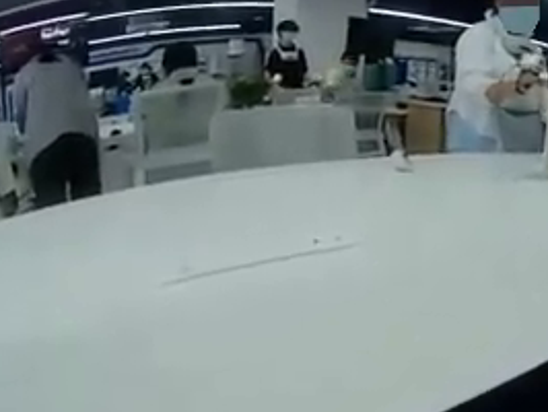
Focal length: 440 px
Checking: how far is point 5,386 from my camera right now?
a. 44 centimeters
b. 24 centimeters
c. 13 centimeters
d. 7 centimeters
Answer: a
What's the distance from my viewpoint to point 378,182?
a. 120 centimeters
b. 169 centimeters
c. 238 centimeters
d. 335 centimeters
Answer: a
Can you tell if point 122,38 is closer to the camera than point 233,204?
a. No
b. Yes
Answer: a
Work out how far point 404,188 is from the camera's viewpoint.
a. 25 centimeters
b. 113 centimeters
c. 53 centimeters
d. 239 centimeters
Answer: b
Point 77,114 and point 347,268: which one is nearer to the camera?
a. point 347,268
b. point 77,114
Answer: a
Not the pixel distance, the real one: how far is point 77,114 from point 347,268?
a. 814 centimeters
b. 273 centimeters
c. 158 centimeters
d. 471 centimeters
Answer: c
